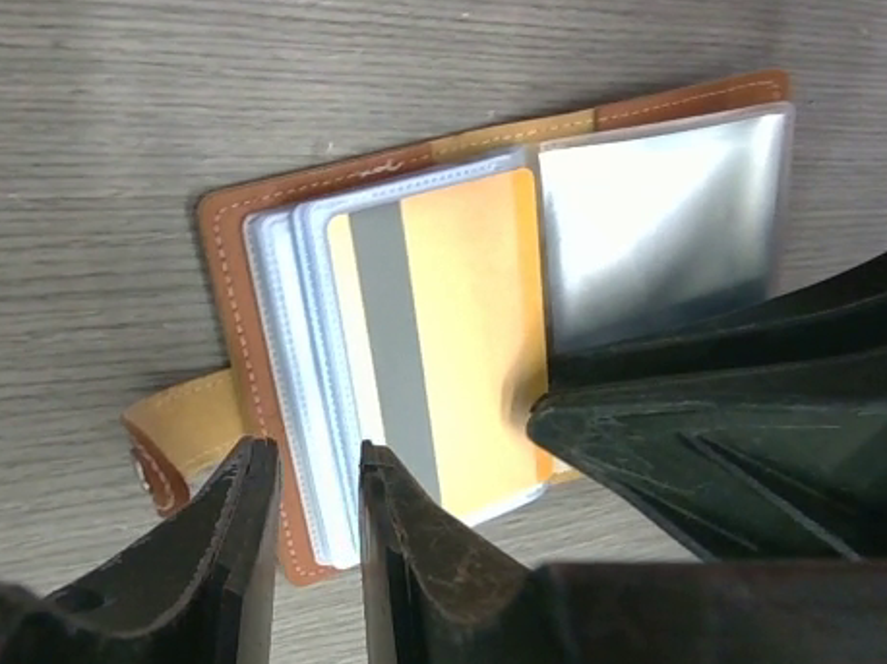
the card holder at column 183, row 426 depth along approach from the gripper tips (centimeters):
1.9
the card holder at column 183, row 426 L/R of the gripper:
left
